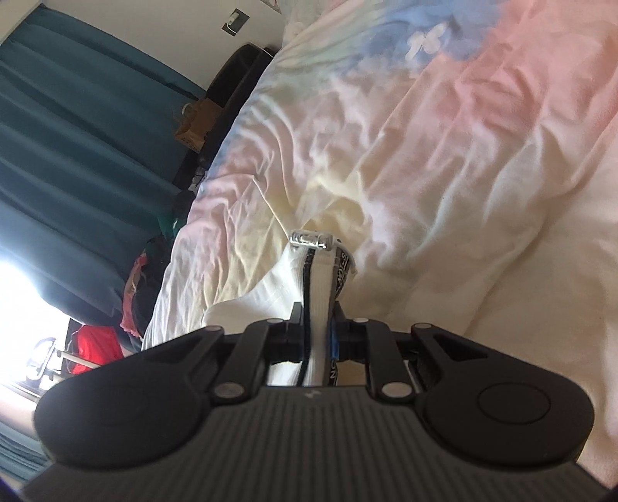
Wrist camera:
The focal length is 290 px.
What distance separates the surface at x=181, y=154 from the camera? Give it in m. Around 1.523 m
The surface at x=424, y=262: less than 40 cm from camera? Yep
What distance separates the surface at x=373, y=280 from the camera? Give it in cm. Around 19.8 cm
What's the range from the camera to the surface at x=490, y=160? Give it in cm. Around 15.6 cm
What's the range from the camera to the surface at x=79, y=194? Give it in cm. Around 115.8 cm
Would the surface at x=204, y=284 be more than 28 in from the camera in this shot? Nope
